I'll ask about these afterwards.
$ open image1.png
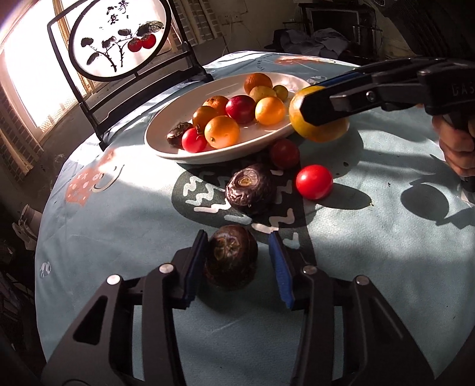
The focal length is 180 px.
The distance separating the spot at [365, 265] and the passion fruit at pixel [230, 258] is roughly ten centimetres.
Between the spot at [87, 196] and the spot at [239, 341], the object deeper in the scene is the spot at [87, 196].
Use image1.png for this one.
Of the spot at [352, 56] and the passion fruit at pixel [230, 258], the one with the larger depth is the spot at [352, 56].
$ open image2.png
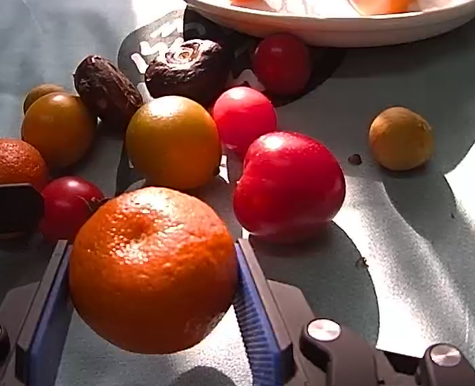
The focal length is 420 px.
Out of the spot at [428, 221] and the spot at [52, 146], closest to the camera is the spot at [428, 221].
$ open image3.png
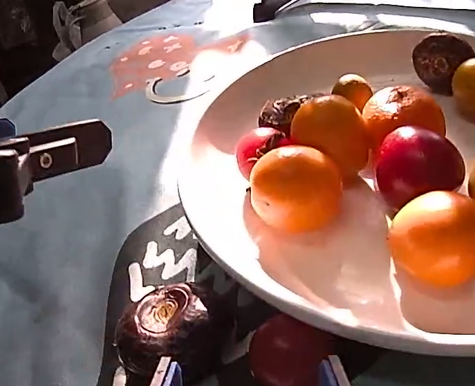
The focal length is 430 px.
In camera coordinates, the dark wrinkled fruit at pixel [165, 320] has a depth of sixteen centimetres.
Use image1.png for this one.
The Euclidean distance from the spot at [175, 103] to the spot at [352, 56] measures ninety-nine centimetres.
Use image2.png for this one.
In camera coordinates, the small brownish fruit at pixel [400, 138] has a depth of sixteen centimetres.
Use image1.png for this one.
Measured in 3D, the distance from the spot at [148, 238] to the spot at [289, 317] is fourteen centimetres.
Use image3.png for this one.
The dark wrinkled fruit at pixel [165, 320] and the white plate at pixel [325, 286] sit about six centimetres from each other.
